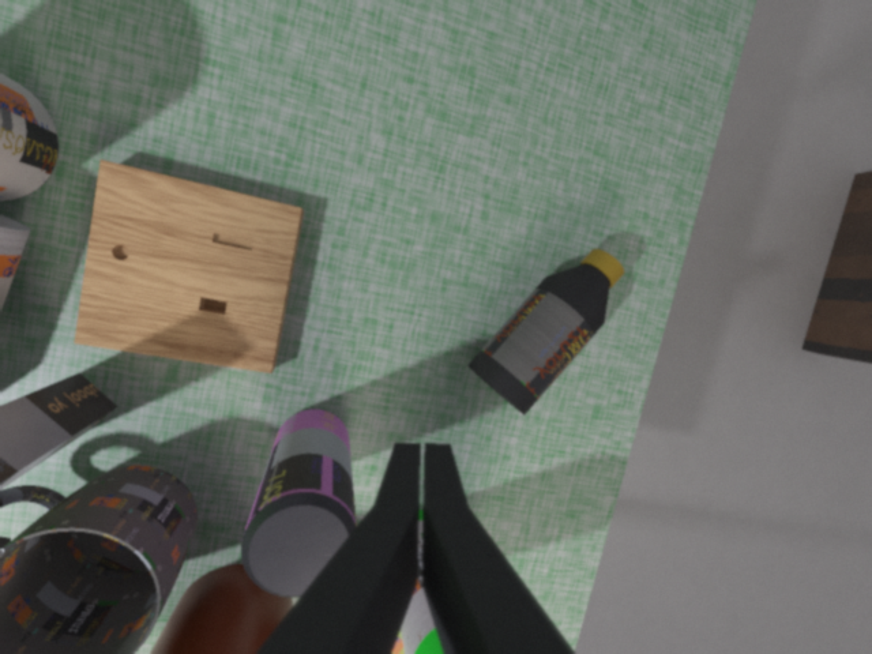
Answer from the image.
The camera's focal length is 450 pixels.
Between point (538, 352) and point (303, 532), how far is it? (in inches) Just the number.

7

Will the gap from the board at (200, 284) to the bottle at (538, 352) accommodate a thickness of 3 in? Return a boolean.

True

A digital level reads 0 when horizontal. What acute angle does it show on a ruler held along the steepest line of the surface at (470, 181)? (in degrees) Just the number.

0

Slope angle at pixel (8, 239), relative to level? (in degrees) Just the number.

80

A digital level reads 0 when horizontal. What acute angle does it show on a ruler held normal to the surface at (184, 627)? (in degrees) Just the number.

3

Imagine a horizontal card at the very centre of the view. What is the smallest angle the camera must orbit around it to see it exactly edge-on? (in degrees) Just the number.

75

